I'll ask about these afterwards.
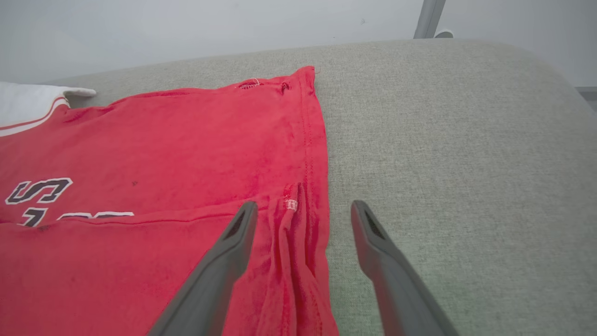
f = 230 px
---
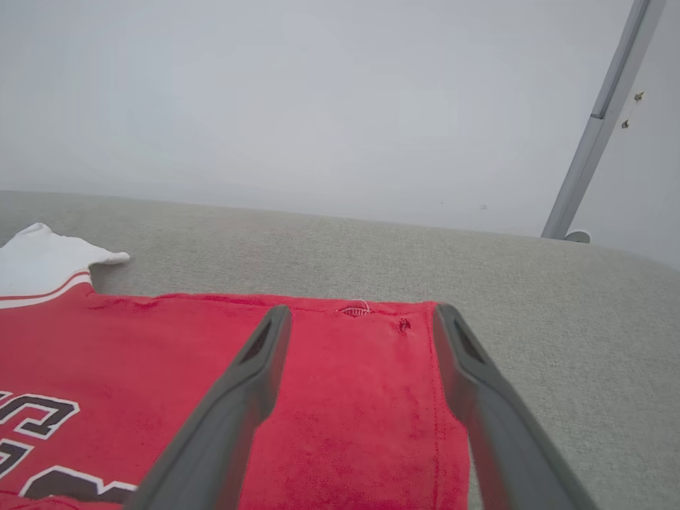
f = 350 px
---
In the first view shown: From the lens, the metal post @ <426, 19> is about 43 cm away.
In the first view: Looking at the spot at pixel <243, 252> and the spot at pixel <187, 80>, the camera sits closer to the spot at pixel <243, 252>.
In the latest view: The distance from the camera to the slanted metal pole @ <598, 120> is 46 cm.
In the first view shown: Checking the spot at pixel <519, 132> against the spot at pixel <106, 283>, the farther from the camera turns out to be the spot at pixel <519, 132>.
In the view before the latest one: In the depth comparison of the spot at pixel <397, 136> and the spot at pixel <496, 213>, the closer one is the spot at pixel <496, 213>.
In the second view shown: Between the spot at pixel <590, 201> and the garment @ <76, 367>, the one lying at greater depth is the spot at pixel <590, 201>.
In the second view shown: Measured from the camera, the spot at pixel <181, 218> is 41 cm away.
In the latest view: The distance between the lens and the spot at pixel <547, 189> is 52 cm.
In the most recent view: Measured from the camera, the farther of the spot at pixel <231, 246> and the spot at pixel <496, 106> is the spot at pixel <496, 106>.
